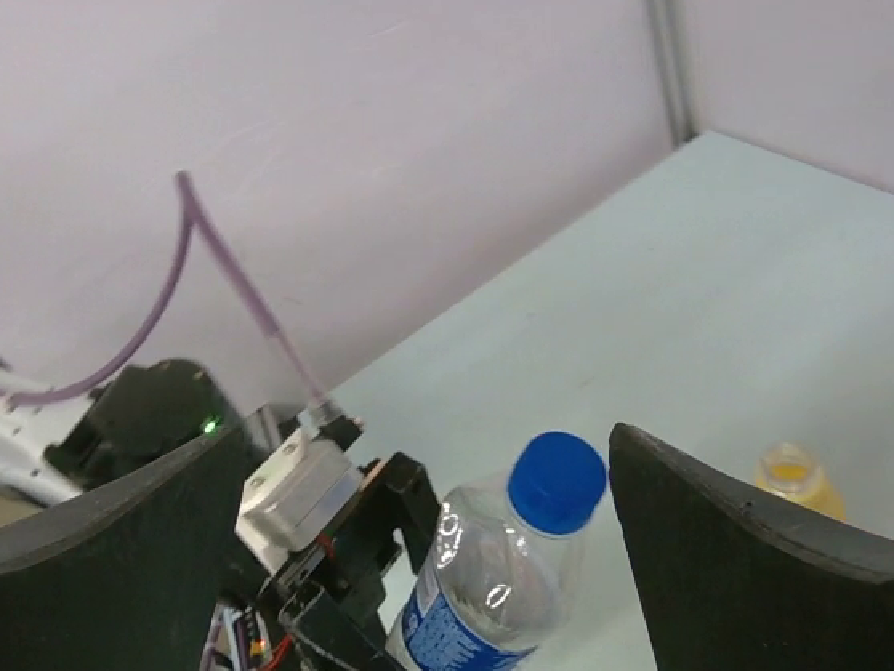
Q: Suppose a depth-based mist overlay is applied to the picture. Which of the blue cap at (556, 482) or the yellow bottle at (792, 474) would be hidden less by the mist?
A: the blue cap
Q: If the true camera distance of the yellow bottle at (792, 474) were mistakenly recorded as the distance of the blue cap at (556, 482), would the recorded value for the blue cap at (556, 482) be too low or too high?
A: too high
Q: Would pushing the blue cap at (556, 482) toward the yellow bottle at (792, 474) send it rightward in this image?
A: yes
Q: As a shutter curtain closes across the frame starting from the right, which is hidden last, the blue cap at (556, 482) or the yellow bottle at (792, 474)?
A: the blue cap
